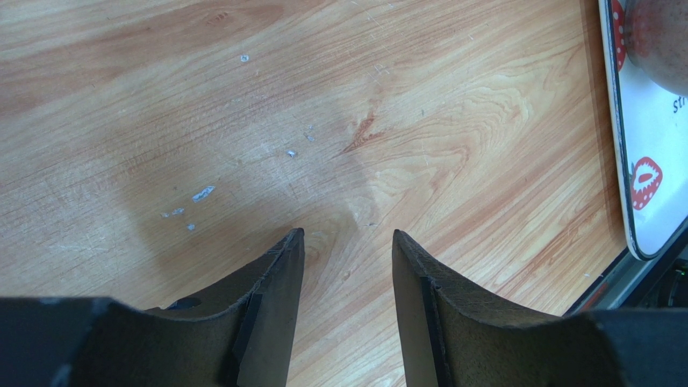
fingers to the white strawberry tray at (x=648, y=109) forward along the gripper's axis (inches)	6.4
the white strawberry tray L-R distance from jaws (inches; count left as positive)	-9.8
